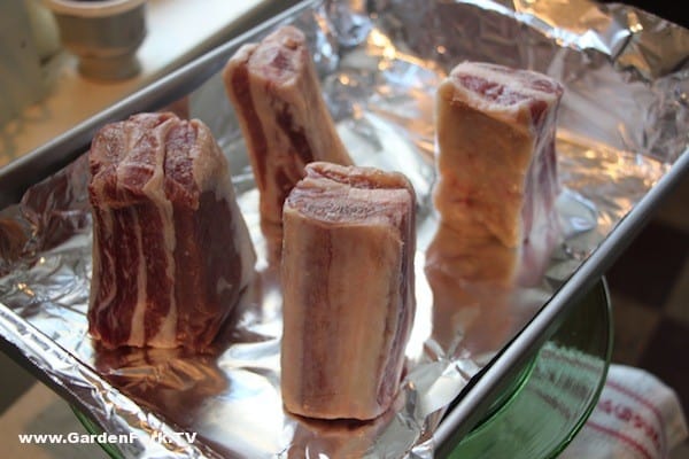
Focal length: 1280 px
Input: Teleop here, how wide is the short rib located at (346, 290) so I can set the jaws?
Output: Around 2.0 inches, I'd say.
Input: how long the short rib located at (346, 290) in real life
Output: I'd say 3.9 inches.
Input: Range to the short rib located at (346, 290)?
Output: That's 19.9 inches.
